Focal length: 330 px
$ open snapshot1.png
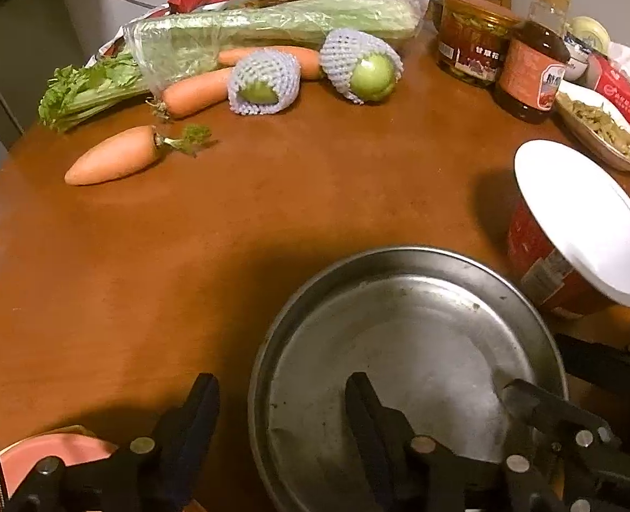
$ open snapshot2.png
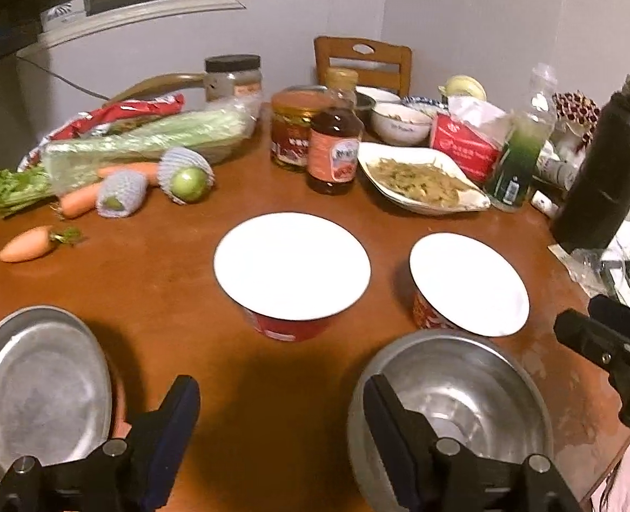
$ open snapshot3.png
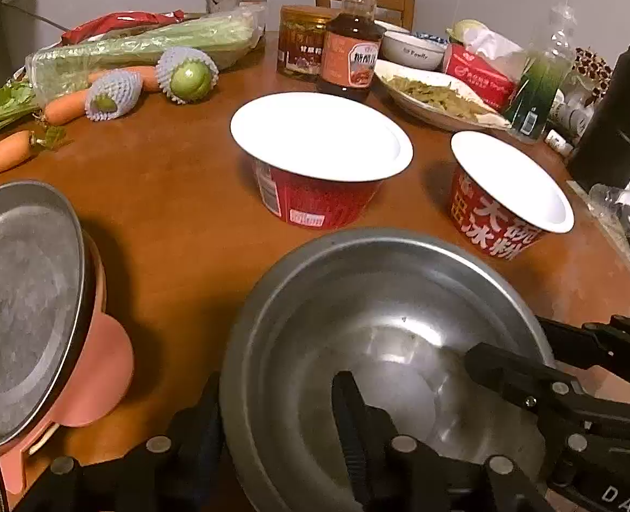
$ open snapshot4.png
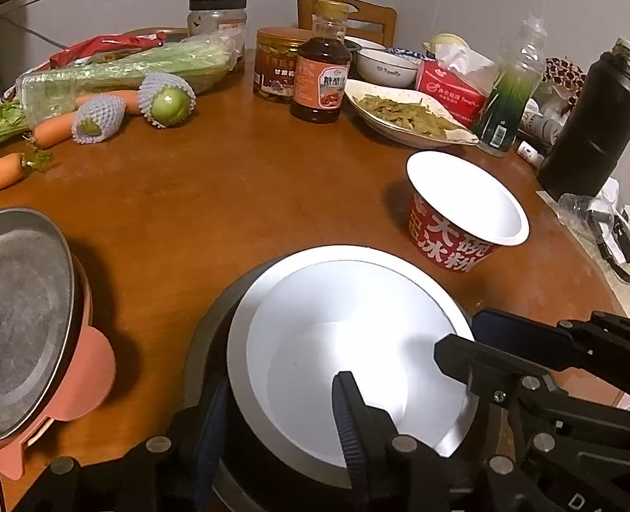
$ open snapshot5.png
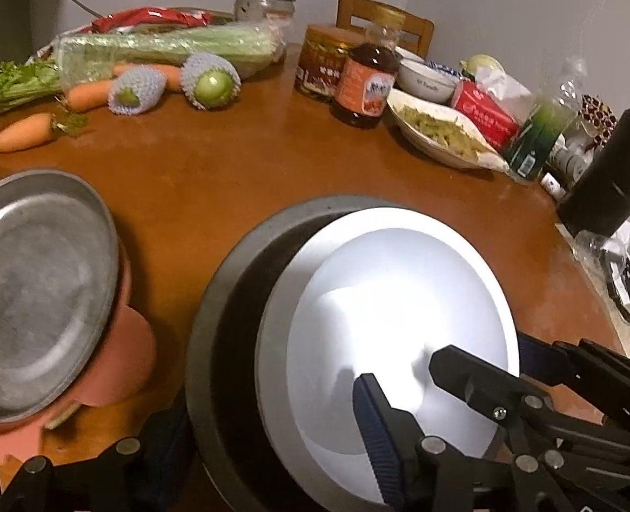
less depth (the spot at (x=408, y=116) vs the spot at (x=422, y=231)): spot at (x=422, y=231)
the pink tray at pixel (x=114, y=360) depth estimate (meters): 0.113
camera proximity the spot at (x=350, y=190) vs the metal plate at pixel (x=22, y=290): metal plate at pixel (x=22, y=290)
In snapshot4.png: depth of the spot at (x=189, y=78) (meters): 0.352
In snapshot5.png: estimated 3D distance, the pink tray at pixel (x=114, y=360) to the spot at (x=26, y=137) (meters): 0.279
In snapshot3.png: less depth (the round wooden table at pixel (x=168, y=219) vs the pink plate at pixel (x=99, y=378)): pink plate
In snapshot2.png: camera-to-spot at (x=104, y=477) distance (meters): 0.051
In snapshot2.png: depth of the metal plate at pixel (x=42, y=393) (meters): 0.154
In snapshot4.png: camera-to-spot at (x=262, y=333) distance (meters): 0.134
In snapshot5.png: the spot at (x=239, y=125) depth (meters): 0.319
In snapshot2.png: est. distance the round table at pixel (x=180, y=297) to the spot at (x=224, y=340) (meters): 0.061
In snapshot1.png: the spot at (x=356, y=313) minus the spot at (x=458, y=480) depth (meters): 0.085
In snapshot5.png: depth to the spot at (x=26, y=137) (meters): 0.217
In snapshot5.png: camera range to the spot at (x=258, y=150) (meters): 0.296
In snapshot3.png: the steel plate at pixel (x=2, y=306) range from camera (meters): 0.111
